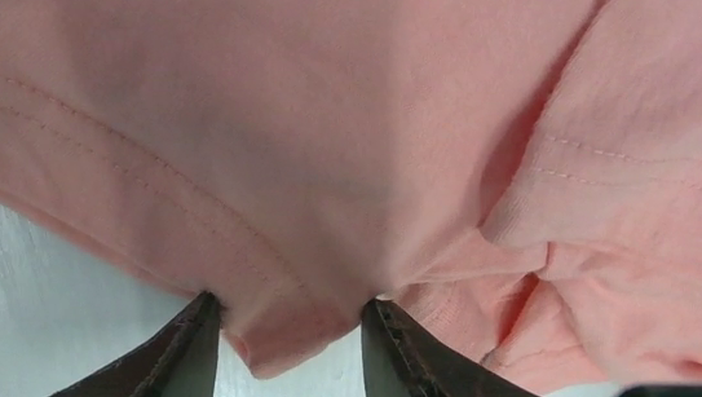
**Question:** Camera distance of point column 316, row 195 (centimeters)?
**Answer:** 12.4 centimeters.

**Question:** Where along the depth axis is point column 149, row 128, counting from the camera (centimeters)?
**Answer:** 11.2 centimeters.

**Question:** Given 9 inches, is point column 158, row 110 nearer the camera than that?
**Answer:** Yes.

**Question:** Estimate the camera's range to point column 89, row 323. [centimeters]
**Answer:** 13.5 centimeters.

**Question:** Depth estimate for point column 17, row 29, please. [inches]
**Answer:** 3.8 inches.

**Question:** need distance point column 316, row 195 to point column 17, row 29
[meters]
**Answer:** 0.066 meters.

